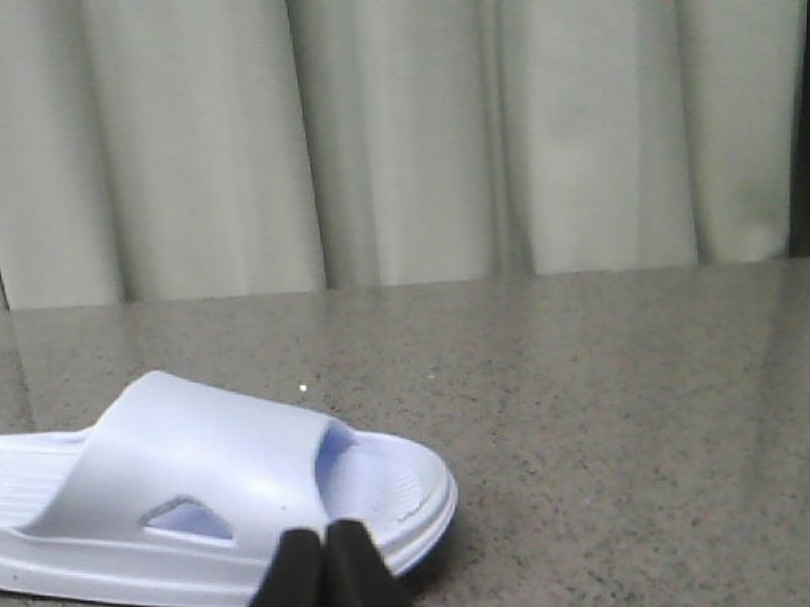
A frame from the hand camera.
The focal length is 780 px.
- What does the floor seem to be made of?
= The floor seems to be made of polished speckled stone.
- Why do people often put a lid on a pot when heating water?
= A lid keeps the heat in, so the water boils sooner.
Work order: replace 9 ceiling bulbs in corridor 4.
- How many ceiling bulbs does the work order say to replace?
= The work order says to replace 9 ceiling bulbs.
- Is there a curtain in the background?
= Yes, a pale curtain hangs across the background.
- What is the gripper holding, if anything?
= Nothing
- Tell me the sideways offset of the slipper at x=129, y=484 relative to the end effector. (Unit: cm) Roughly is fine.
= left by 6
